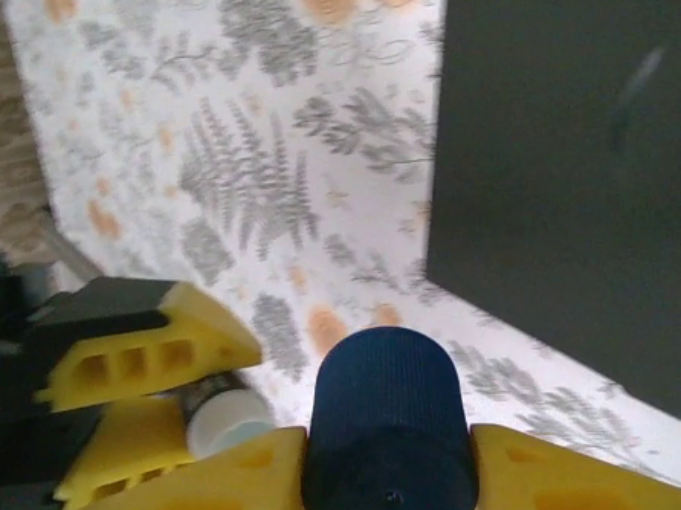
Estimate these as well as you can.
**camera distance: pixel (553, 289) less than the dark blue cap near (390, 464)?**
no

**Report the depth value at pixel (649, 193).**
About 17.4cm from the camera.

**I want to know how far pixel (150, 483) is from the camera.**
I'd say 7.6cm.

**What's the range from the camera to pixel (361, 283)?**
I'd estimate 30.6cm.

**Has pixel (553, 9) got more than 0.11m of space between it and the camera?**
yes

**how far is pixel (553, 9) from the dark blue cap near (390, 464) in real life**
It comes to 15.4cm.

